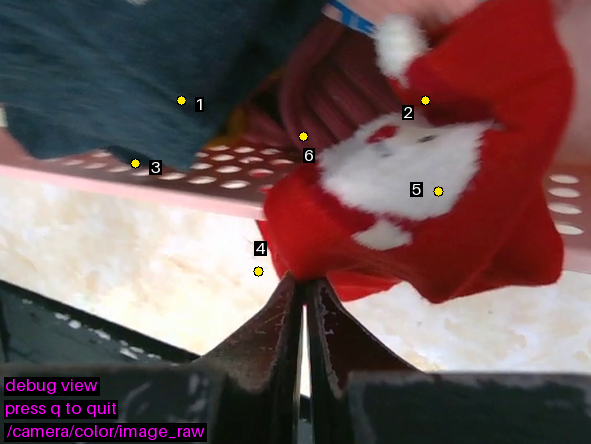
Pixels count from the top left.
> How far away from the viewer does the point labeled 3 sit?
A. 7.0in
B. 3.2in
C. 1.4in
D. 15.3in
A. 7.0in
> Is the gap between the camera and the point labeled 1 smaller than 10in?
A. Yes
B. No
A. Yes
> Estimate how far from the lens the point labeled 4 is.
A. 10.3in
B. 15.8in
A. 10.3in
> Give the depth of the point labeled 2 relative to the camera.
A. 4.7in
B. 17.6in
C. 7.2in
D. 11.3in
A. 4.7in
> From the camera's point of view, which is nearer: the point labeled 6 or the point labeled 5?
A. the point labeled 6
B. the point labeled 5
B. the point labeled 5
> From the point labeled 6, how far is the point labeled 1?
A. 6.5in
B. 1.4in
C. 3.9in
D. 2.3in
D. 2.3in
